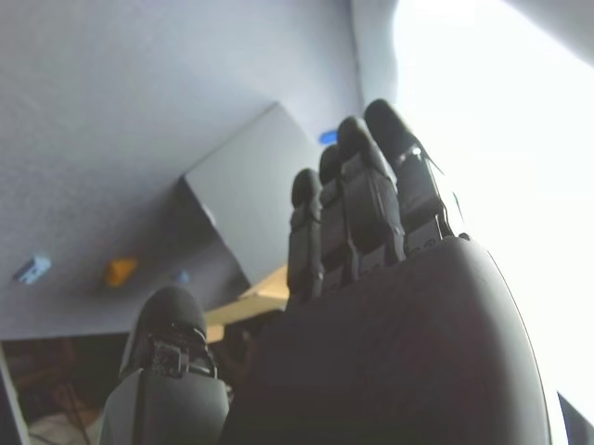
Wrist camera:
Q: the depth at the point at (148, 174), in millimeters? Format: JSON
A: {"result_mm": 328}
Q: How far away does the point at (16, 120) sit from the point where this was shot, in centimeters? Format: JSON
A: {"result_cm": 21.6}
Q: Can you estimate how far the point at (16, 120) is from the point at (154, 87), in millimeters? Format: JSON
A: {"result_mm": 101}
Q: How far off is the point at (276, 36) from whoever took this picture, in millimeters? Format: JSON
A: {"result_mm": 290}
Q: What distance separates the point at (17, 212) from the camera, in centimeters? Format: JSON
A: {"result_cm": 27.3}
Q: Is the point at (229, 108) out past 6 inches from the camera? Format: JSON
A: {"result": true}
